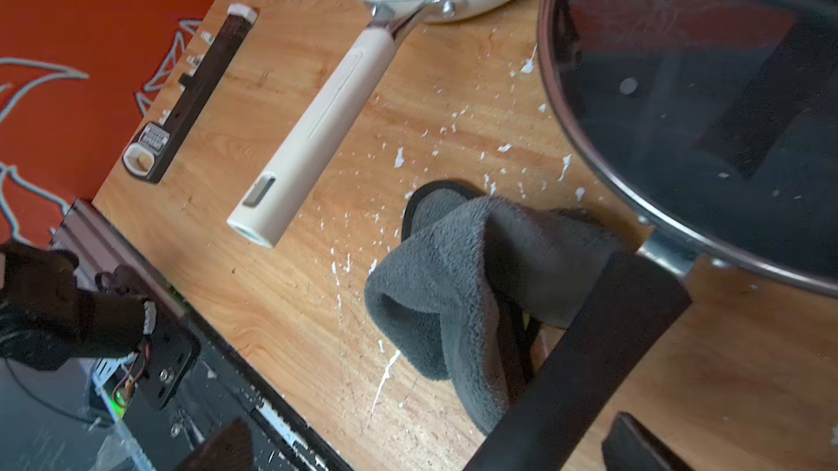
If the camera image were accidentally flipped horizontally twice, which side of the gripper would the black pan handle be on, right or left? right
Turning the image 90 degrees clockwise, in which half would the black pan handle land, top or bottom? bottom
